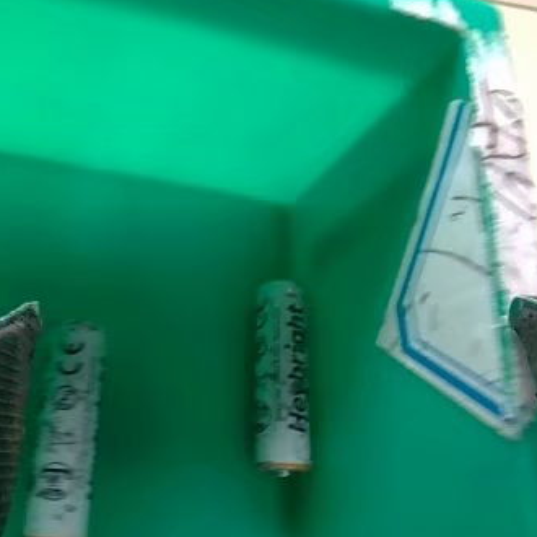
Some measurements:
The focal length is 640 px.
What is the longest dimension of the slim silver-grey battery at [280, 336] (millimetres)? Format: JSON
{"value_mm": 53}

How wide must the gripper open to fit around the slim silver-grey battery at [280, 336] (millimetres)? Format: JSON
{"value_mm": 14}

